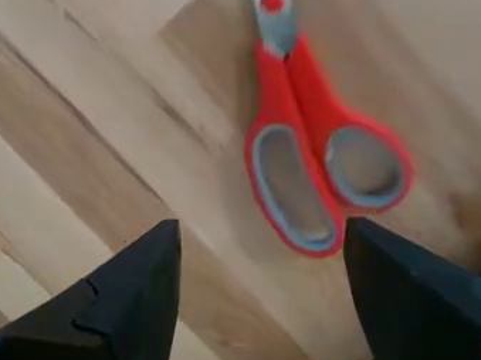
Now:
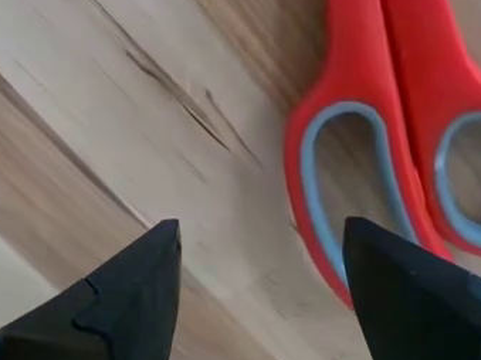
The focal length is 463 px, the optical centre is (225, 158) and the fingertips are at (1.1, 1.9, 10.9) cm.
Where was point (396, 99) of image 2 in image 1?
[300, 122]
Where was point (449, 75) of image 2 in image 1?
[326, 107]
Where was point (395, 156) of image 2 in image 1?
[304, 153]
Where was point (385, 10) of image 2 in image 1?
[288, 76]
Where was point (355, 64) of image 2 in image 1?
[275, 103]
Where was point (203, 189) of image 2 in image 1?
[202, 181]
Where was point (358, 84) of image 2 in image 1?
[279, 115]
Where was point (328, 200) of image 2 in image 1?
[271, 182]
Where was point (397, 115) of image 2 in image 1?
[302, 130]
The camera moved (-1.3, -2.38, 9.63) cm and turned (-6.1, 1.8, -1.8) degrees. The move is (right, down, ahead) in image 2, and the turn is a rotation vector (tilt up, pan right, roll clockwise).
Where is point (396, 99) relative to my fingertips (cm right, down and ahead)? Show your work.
In image 1: (300, 122)
Lens distortion: small
Corrected for the turn = (300, 122) rotated by (6.1, -1.8, 1.8) degrees = (288, 74)
Disparity in x = 288 - 396 = -108 px
Pixels from centre = 288 - 225 = 63 px
Depth = (focal length * move right - pixels from centre * move ahead) / disparity = (463 * (-1.3) - 63 * 9.63) / (-108) = (-601.9 - 606.69) / (-108) = -1208.59 / (-108) = 11.2 cm
Right of the camera = (x - centre x) * depth / focal length = (396 - 225) * 11.2 / 463 = 4.1 cm
Down from the camera = (y - centre y) * depth / focal length = (99 - 158) * 11.2 / 463 = -1.4 cm
From the fingertips = (right, down, depth) - fingertips = (4.1, -1.4, 11.2) - (1.1, 1.9, 10.9) = (3.0, -3.3, 0.3) cm
Would closing now pinch that exact spot? no
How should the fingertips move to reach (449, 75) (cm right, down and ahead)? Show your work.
In image 1: (326, 107)
Lens distortion: small
Corrected for the turn = (326, 107) rotated by (6.1, -1.8, 1.8) degrees = (315, 60)
Disparity in x = 315 - 449 = -134 px
Pixels from centre = 315 - 225 = 90 px
Depth = (focal length * move right - pixels from centre * move ahead) / disparity = (463 * (-1.3) - 90 * 9.63) / (-134) = (-601.9 - 866.7) / (-134) = -1468.6 / (-134) = 11.0 cm
Right of the camera = (x - centre x) * depth / focal length = (449 - 225) * 11.0 / 463 = 5.3 cm
Down from the camera = (y - centre y) * depth / focal length = (75 - 158) * 11.0 / 463 = -2.0 cm
From the fingertips = (right, down, depth) - fingertips = (5.3, -2.0, 11.0) - (1.1, 1.9, 10.9) = (4.2, -3.9, 0.1) cm
Would closing now pinch that exact spot? no
